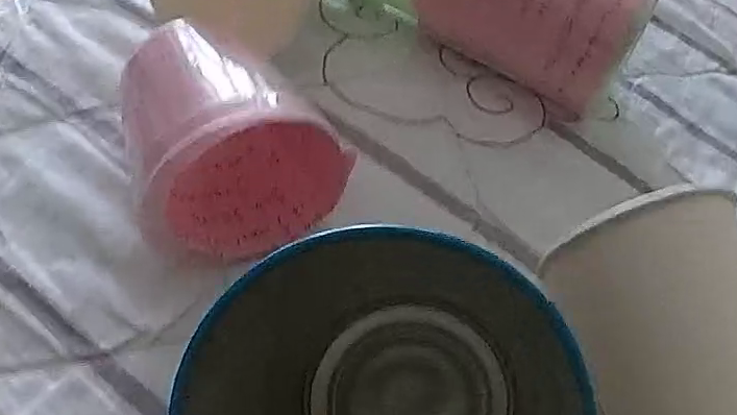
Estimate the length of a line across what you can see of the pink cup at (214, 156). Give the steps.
Real size ≈ 5.7 cm
Endpoints: (161, 237), (266, 81)
Size in the image = sqrt((266 - 161)^2 + (237 - 81)^2) = 188 px
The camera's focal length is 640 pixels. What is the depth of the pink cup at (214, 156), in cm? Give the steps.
Depth = focal length * real size / size in the image = 640 * 5.7 / 188 = 19.4 cm
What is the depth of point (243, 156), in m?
0.18
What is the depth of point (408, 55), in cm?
27.4
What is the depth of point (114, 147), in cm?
23.1
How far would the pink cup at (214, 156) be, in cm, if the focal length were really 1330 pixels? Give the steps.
Depth = focal length * real size / size in the image = 1330 * 5.7 / 188 = 40.3 cm
